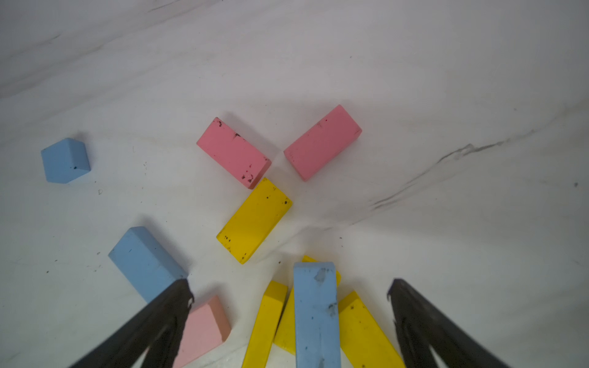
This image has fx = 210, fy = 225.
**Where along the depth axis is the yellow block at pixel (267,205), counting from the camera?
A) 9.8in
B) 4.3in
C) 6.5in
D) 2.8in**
C

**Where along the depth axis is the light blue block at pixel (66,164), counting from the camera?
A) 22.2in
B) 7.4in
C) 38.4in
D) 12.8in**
B

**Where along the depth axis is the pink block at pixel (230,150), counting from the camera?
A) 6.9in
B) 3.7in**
A

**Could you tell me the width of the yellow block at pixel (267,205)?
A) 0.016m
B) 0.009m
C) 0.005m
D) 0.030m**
D

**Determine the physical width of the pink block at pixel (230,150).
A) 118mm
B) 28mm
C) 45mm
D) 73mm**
B

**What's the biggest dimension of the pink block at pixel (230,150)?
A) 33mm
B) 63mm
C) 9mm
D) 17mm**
B

